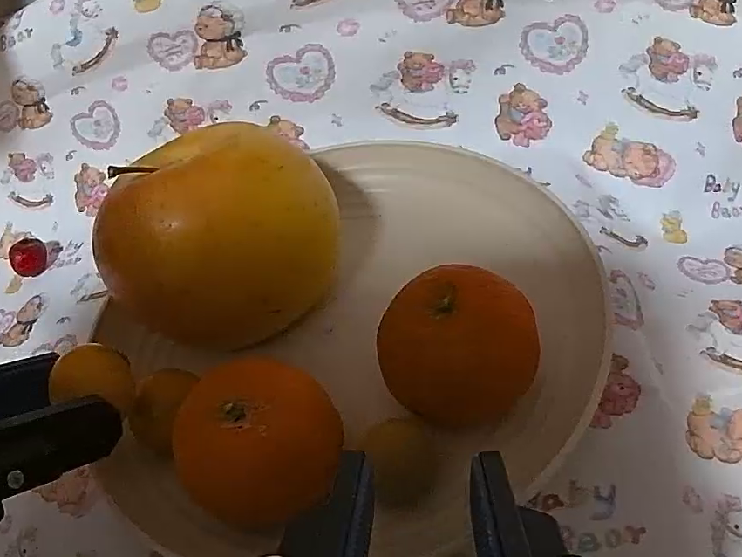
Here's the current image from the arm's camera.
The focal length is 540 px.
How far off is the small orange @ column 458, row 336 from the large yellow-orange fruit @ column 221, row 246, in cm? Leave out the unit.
7.5
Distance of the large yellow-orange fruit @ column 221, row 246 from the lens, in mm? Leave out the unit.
152
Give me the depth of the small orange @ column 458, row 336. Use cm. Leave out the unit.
14.8
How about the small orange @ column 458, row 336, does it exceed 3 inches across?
no
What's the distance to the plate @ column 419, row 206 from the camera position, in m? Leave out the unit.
0.231
